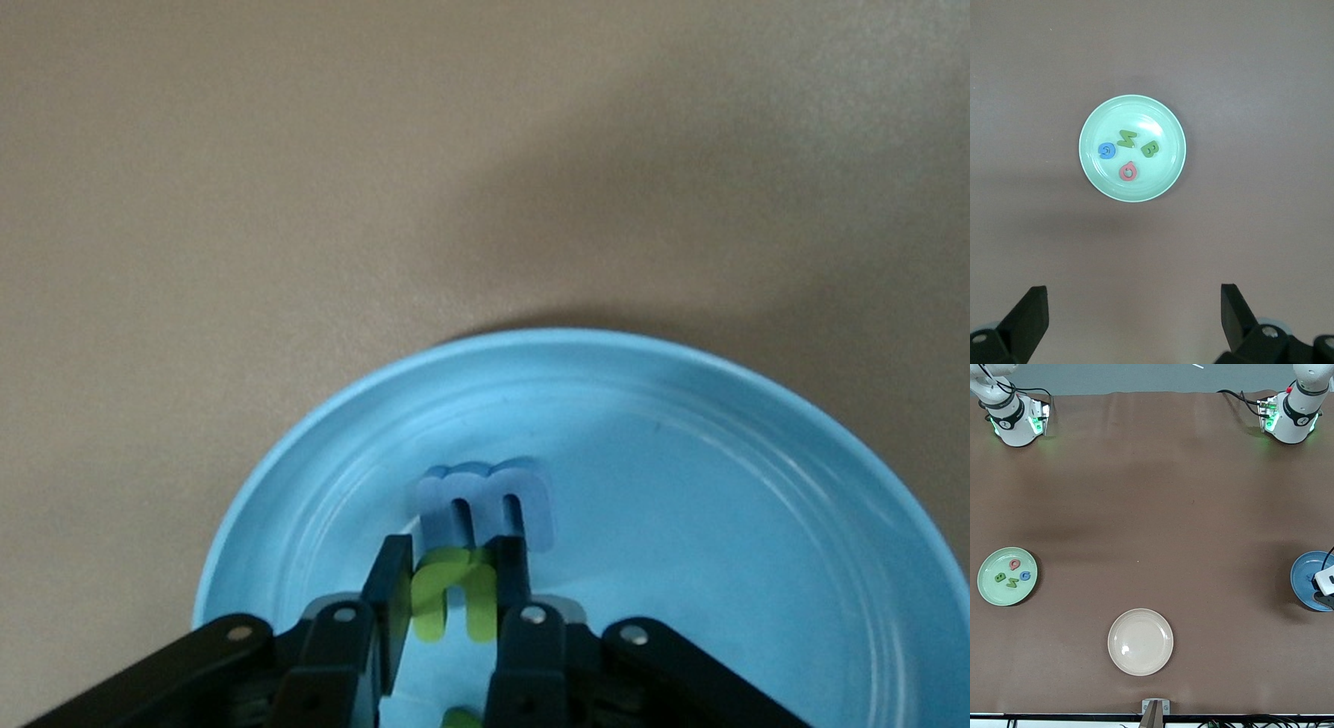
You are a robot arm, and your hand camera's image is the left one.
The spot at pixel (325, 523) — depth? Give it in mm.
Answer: The depth is 170 mm.
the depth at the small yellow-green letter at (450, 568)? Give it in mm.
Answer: 147 mm from the camera.
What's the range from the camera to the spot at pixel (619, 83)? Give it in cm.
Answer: The spot at pixel (619, 83) sits about 14.9 cm away.
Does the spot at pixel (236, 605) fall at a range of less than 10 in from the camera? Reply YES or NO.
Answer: YES
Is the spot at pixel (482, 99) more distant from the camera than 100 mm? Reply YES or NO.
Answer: YES
